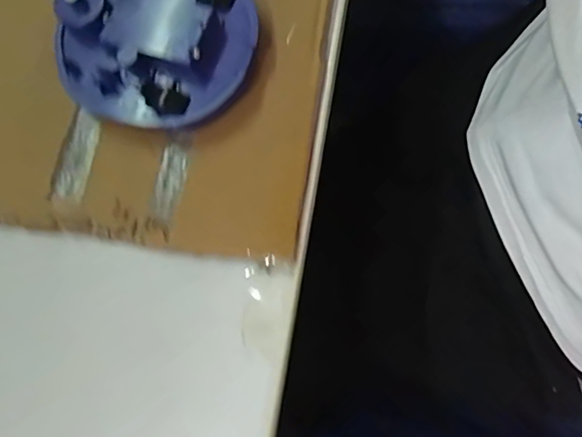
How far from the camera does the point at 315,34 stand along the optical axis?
0.279 m

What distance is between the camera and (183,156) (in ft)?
0.873

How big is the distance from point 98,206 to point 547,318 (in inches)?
11.07

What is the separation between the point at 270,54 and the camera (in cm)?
27.3

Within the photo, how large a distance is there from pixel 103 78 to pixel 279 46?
0.099m

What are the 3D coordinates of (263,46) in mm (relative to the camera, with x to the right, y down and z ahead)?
(-16, -100, 271)

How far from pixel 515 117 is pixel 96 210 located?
0.257m

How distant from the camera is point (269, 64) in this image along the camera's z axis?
272mm

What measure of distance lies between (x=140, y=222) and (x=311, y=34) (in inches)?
5.77

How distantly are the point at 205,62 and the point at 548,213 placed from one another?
221mm

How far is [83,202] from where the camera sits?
26.3 cm

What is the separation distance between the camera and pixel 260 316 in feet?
0.807

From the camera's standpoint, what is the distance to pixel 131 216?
10.22 inches

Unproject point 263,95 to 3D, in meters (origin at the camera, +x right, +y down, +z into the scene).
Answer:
(-0.016, -0.071, 0.269)

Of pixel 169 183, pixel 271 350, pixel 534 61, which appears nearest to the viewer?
pixel 271 350

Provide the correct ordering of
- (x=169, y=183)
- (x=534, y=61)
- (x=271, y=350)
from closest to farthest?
(x=271, y=350) < (x=169, y=183) < (x=534, y=61)

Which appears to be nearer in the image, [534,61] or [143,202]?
[143,202]

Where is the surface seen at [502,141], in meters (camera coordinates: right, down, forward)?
(0.137, -0.050, 0.291)

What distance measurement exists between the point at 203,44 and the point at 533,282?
0.252 meters

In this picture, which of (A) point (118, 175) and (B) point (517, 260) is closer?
(A) point (118, 175)

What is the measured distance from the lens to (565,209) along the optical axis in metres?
0.270

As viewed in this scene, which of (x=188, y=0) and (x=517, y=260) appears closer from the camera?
(x=188, y=0)

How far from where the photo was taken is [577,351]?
0.933 ft
